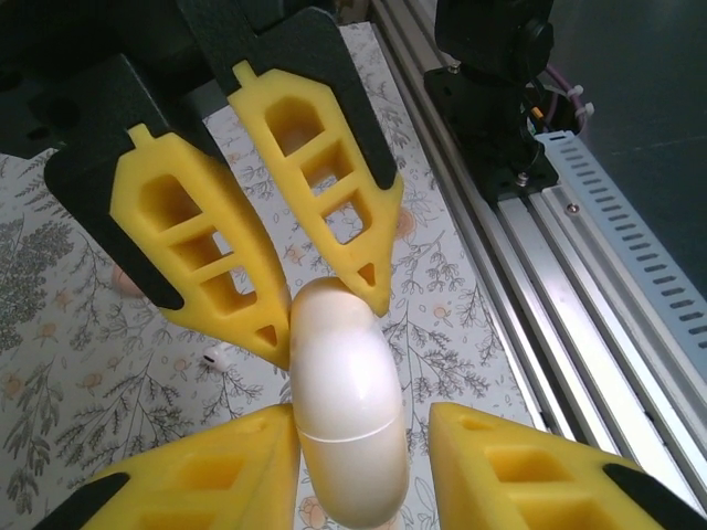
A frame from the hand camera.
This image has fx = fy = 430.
Which is at a greater distance from the camera, the surface at (x=539, y=452) or the aluminium rail at pixel (x=530, y=276)?
=> the aluminium rail at pixel (x=530, y=276)
From this vantage point, how far off is the surface at (x=576, y=21)?
=> 541 mm
Camera-to-charging case at pixel (x=341, y=409) range?
=> 76 mm
What is the true 3D distance from the earbuds at pixel (x=215, y=357) to the charging case at pixel (x=341, y=409)?
=> 260 mm
